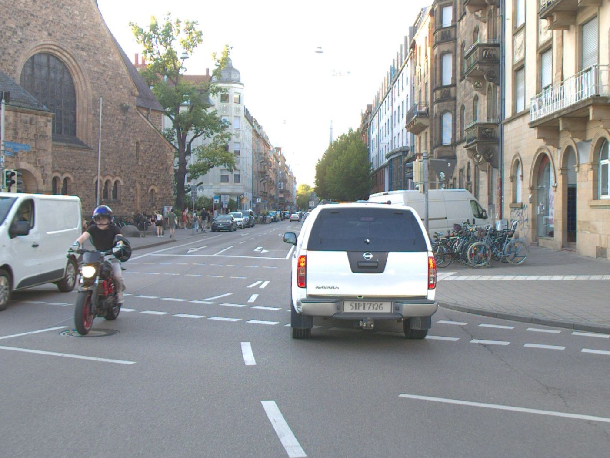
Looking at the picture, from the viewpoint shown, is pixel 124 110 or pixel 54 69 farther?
pixel 124 110

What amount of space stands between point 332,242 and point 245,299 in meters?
5.90

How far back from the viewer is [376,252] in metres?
8.22

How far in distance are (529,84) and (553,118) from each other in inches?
215

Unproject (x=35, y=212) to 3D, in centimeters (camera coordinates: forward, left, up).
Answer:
(1390, 522, 30)

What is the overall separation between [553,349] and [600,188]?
1507cm

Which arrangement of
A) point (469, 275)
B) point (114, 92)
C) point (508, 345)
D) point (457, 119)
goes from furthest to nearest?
point (114, 92) → point (457, 119) → point (469, 275) → point (508, 345)

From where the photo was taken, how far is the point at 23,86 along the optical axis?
48.6m

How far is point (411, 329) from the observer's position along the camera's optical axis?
9549mm

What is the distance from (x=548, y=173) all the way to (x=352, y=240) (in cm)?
2231

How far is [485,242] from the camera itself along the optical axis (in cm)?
2094

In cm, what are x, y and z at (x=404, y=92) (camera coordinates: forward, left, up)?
(6942, -990, 1295)

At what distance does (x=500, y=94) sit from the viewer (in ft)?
108

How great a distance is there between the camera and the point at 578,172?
76.2 feet

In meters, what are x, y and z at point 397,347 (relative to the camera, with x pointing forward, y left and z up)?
(8.86, -1.17, -1.42)

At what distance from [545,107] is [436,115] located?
2012 centimetres

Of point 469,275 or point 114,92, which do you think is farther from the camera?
point 114,92

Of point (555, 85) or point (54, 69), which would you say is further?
point (54, 69)

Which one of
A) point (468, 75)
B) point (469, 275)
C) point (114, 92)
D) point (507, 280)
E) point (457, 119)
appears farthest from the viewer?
point (114, 92)

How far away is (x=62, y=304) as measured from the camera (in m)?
12.8

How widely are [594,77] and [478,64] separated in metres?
14.2

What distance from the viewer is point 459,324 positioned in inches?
416

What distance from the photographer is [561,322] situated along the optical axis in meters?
10.9
